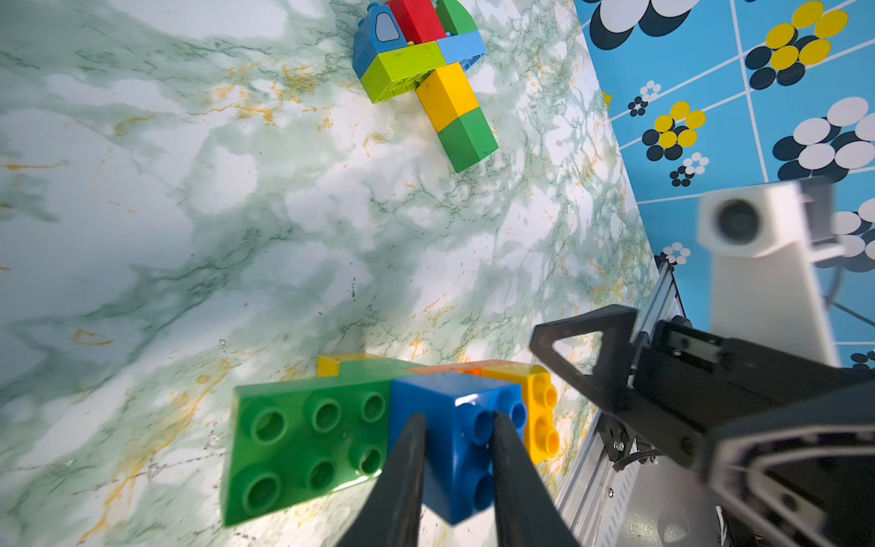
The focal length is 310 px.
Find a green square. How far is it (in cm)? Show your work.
Position in the image: (469, 143)
Opposite edges: (445, 151), (490, 128)
Size in the image = √((490 − 445)² + (151 − 128)²) = 51 px
True size ≈ 4.3 cm
Distance = focal length × true size / size in the image = 310 × 4.3 / 51 = 26.1 cm
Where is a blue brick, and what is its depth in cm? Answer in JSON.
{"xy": [457, 399], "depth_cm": 8.5}
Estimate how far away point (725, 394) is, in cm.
15.4
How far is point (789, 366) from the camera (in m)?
0.131
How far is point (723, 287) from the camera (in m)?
0.162
